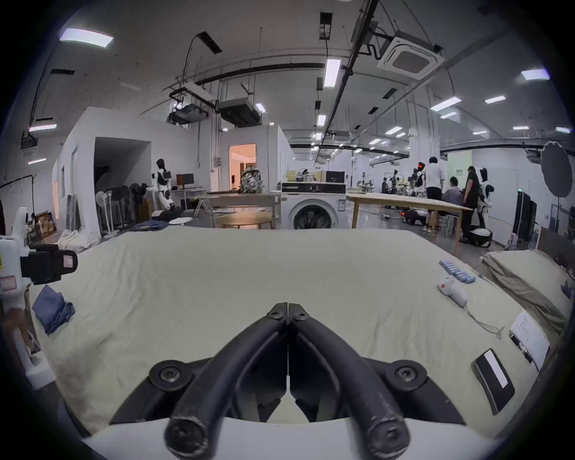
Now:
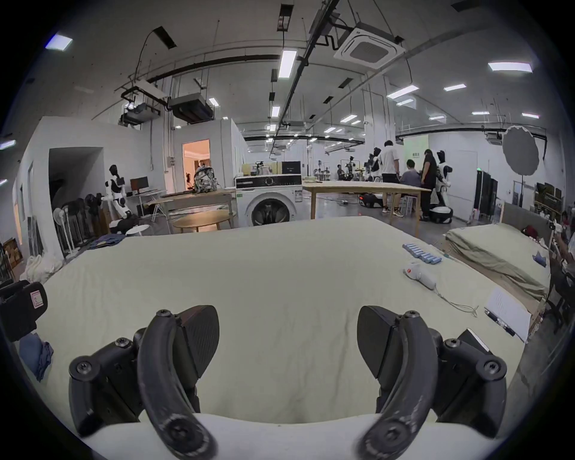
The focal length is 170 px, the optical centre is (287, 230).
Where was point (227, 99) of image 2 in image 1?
[274, 106]
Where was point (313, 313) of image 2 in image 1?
[346, 314]
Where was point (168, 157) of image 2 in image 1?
[214, 157]
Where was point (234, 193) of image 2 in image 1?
[278, 196]
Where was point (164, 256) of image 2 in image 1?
[207, 246]
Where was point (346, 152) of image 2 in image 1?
[390, 165]
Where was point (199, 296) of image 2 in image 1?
[238, 284]
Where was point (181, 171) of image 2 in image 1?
[226, 171]
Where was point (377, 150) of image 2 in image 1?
[421, 165]
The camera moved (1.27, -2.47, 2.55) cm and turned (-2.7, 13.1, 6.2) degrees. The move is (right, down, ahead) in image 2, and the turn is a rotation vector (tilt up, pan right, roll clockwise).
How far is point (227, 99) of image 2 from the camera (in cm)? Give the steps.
Match in image 1: (274, 106)
Lens distortion: too large to triangulate
Estimated depth ≈ 669.0 cm
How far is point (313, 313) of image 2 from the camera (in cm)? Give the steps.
Match in image 1: (346, 314)
Lens distortion: too large to triangulate
Estimated depth ≈ 36.3 cm
